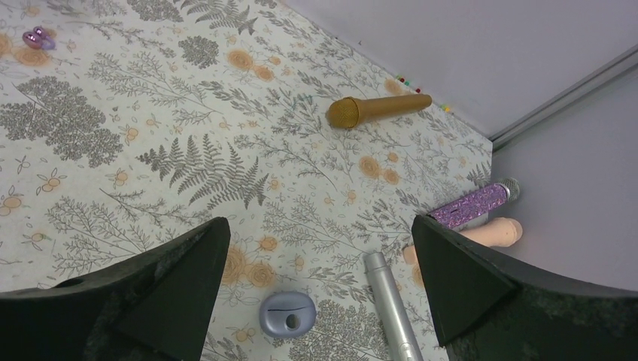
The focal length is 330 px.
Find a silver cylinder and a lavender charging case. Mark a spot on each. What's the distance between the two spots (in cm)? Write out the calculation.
Silver cylinder: at (390, 300), depth ≈ 40.3 cm
Lavender charging case: at (287, 313), depth ≈ 34.9 cm
Gap in the image plane ≈ 12.1 cm
Depth gap = 40.3 − 34.9 = 5.4 cm
Total distance = √(gap in the image plane² + depth gap²) = √(12.1² + 5.4²) = 13.3 cm
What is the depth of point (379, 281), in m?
0.412
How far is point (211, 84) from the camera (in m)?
0.463
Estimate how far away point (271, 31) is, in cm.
55.7
